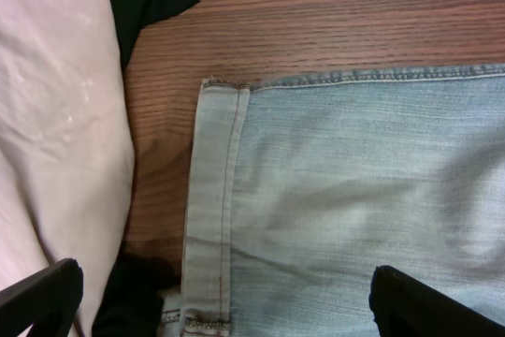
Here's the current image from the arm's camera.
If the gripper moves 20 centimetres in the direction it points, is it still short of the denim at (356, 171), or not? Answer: Nope.
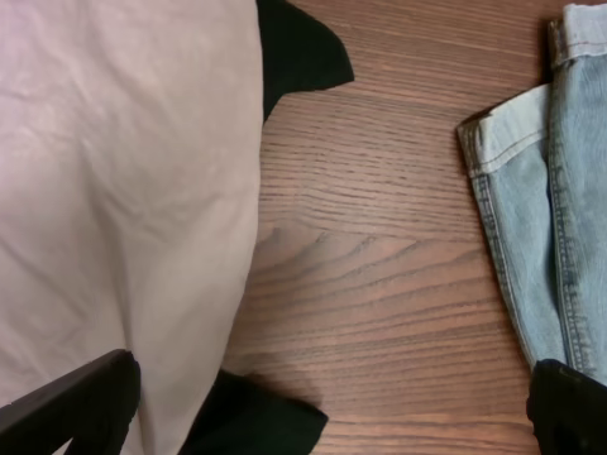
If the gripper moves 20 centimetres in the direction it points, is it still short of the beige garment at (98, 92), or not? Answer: Nope.
